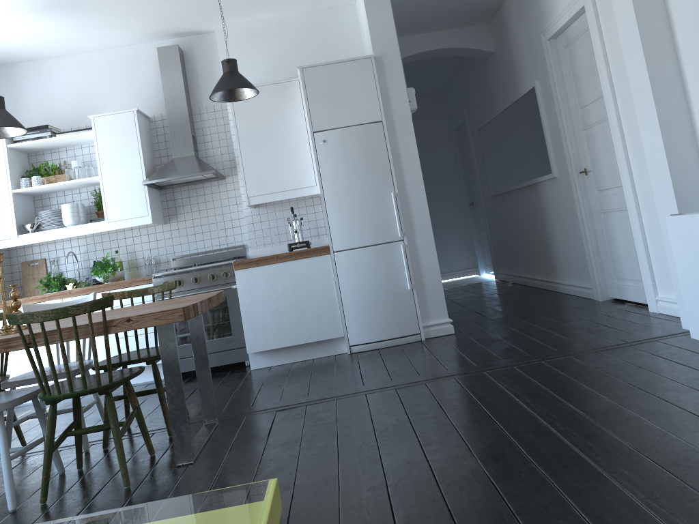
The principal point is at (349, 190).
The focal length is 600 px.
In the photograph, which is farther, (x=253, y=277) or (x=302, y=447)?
(x=253, y=277)

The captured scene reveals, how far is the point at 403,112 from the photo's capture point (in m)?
5.04

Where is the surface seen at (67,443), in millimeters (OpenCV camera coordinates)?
(-1637, 1470, 3494)

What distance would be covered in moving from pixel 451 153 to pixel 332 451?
772cm

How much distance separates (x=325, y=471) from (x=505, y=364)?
1.56 metres

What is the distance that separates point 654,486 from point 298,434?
165 centimetres

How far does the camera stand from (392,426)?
110 inches

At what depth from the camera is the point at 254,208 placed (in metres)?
5.56

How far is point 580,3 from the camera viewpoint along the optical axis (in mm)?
4650

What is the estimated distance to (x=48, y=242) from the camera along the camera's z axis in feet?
18.4

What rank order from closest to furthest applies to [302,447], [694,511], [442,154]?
[694,511]
[302,447]
[442,154]

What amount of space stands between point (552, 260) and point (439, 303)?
1.94m

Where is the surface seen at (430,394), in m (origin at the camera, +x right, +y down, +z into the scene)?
(0.43, 1.09, 3.22)

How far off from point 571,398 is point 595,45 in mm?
2839

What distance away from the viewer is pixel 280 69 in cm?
568

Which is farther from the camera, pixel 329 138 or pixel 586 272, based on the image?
pixel 586 272

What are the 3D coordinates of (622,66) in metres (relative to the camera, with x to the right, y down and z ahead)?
(1.93, -0.88, 4.25)

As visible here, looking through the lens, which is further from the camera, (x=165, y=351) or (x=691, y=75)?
(x=691, y=75)

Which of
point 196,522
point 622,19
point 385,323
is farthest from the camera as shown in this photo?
point 196,522

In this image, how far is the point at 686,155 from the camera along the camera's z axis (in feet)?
11.7

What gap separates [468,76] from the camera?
825 cm

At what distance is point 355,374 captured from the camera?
4.00 meters

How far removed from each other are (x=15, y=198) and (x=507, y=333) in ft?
14.2
